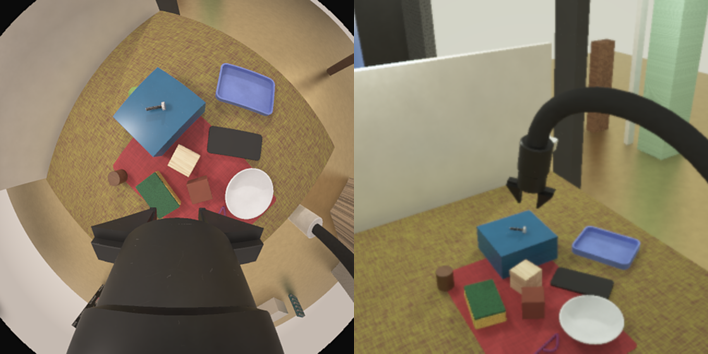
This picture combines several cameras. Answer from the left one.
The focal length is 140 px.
The side-to-side move that centers the gripper on the bowl at <249, 193> is eight inches right.
Depth-wise, along the approach, the phone at <235, 143> lies in front of the fingers by ten inches.
Relative to the gripper, the sponge at <158, 194> is on the left.
Depth aside, aligning with the box at <158, 120> needs a move of two inches left and four inches up.
The side-to-side move that centers the gripper on the cube at <199, 189> is two inches right.
Getting the fingertips onto the block at <184, 160> requires moving one inch right, zero inches up and eight inches forward.
The horizontal offset in the image from the tool tip to the phone at <235, 143> is six inches right.
